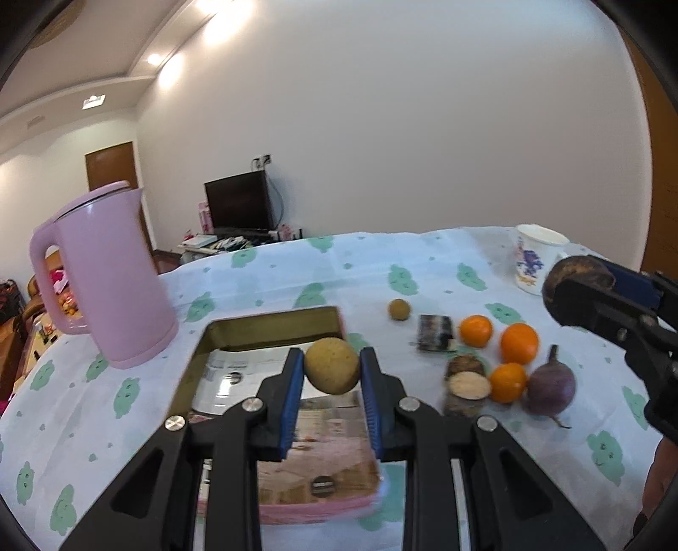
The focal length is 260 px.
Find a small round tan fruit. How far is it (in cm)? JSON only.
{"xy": [332, 365], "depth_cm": 10.6}
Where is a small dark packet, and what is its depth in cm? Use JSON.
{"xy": [437, 338], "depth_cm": 23.9}
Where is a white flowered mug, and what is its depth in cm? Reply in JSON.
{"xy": [535, 258], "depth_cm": 30.3}
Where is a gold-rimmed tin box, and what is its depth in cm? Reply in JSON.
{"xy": [276, 315], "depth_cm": 27.2}
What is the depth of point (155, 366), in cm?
26.0
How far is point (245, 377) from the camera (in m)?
0.244
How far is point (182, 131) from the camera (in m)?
2.009
